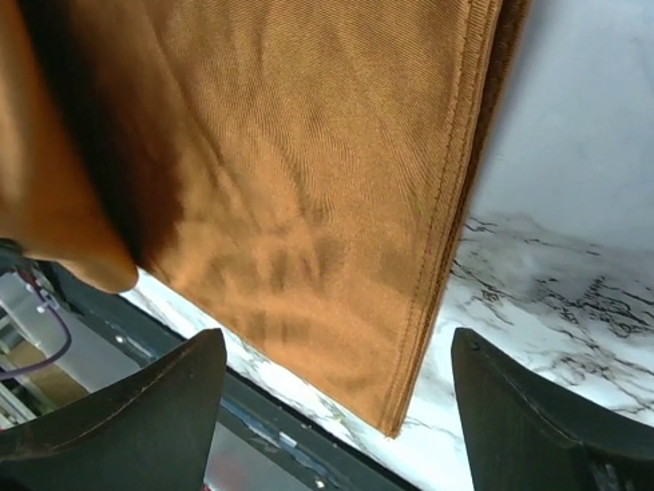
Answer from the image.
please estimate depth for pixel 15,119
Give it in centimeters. Somewhere near 20.0 centimeters.
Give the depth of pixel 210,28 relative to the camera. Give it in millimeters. 158 millimeters or so.
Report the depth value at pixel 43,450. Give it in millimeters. It's 70 millimeters away.
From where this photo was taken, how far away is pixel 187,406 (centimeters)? 11.5 centimeters, roughly.
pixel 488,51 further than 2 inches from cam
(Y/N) Y
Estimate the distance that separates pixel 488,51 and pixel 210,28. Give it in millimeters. Roughly 88 millimeters in a straight line.
